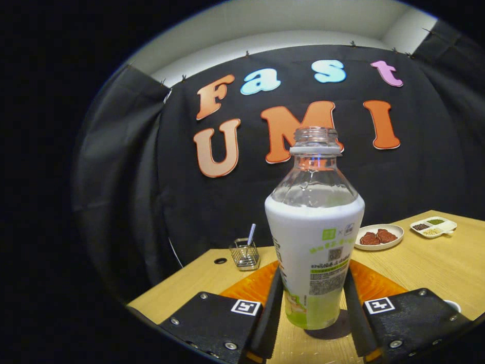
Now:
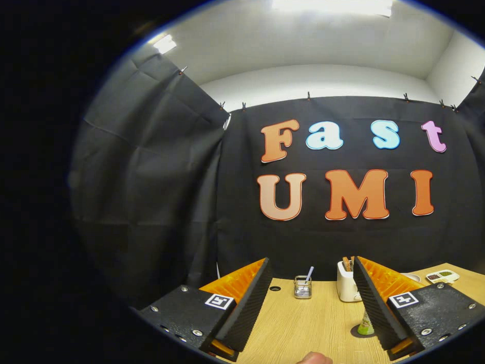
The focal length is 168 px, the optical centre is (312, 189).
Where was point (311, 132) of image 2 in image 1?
[246, 81]
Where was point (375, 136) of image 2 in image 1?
[317, 73]
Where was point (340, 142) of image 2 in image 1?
[278, 83]
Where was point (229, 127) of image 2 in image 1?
[169, 100]
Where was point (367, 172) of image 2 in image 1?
[309, 105]
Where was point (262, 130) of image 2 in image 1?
[198, 91]
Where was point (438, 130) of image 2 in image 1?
[391, 68]
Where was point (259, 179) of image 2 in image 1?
[195, 137]
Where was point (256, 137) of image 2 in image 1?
[192, 100]
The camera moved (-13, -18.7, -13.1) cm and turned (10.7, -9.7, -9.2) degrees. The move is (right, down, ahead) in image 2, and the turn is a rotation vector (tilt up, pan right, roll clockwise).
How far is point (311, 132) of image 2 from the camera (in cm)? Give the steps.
Match in image 1: (246, 81)
Lens distortion: too large to triangulate
Depth ≈ 100.4 cm
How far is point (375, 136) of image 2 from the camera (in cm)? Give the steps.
Match in image 1: (317, 73)
Lens distortion: too large to triangulate
Depth ≈ 93.8 cm
